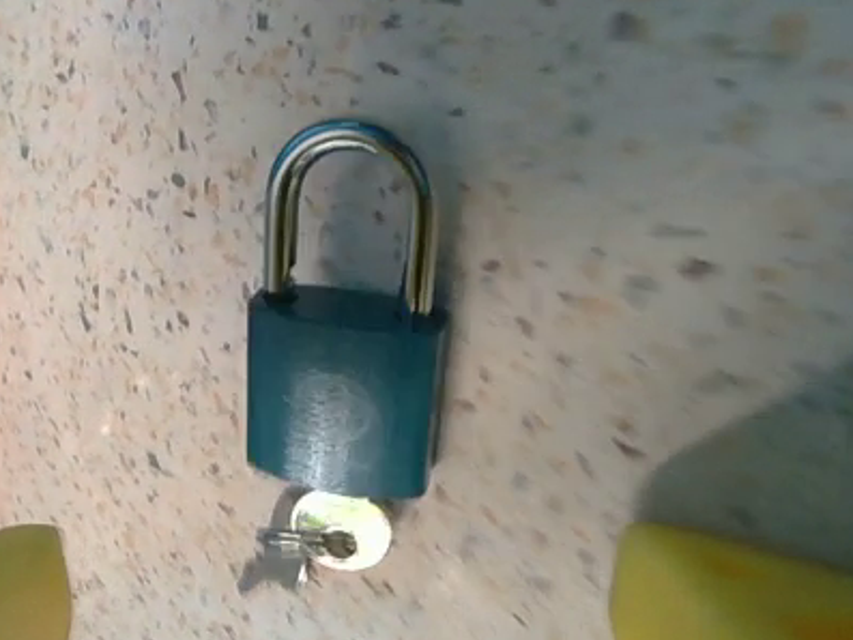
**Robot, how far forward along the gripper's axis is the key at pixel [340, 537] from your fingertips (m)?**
0.024 m.

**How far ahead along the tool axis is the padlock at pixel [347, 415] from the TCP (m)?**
0.015 m.

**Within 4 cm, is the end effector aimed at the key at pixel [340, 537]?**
Yes.

